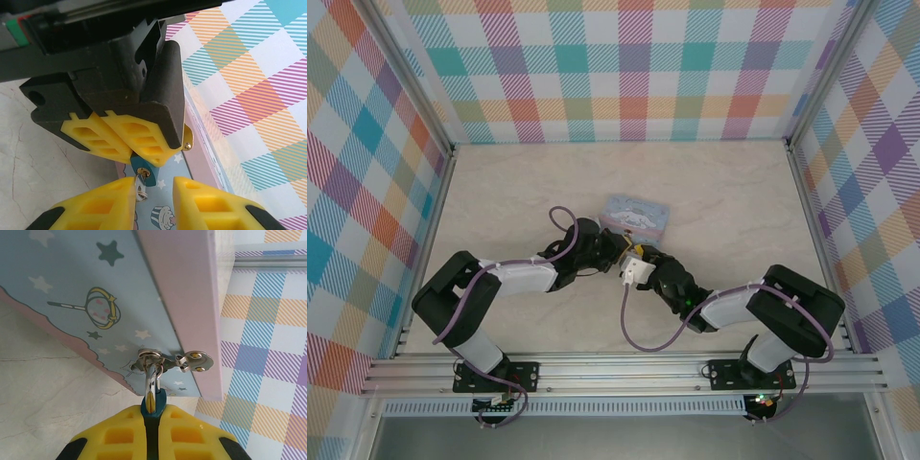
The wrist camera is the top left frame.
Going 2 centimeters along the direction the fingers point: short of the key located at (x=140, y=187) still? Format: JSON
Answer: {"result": false}
